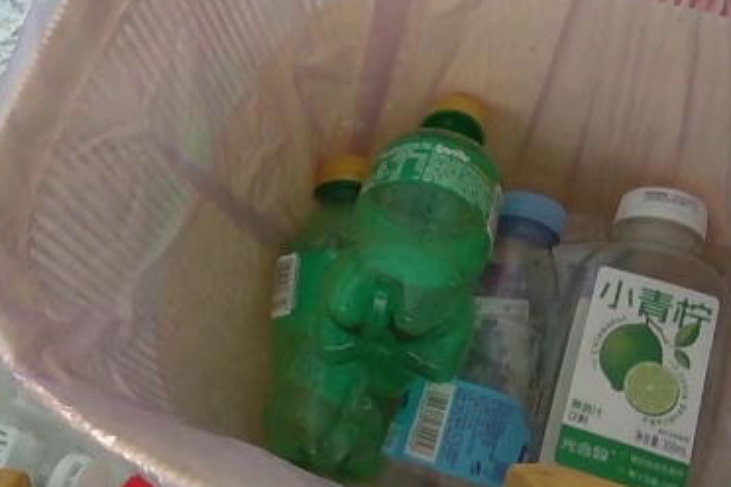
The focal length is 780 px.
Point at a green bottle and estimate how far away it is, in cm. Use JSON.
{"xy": [399, 293], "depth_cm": 29.8}
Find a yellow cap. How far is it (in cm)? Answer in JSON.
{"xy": [342, 165], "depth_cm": 40.5}
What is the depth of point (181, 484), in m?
0.16
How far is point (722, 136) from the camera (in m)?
0.34
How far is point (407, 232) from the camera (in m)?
0.32
